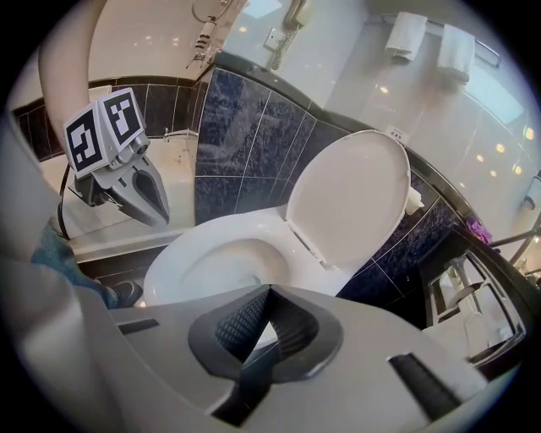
Distance, the surface at (162, 159) to the surface at (223, 313)? Reply in plain English.
Straight-line distance, the surface at (162, 159) to the surface at (223, 313): 31.9 inches.
Estimate how far from the lens the surface at (360, 137) is. Use a full sentence.
Relative to the camera, the surface at (360, 137) sits at a depth of 12.6 inches.
Which is closer to the camera if you compare the surface at (333, 293) and the surface at (210, 219)? Use a full sentence.
Of the two, the surface at (333, 293) and the surface at (210, 219), the one nearest the camera is the surface at (333, 293).
How far back from the surface at (223, 313) is the surface at (299, 131) along the optical axis? Use a full sentence.
The offset in depth of the surface at (299, 131) relative to the surface at (223, 313) is 21.0 inches.
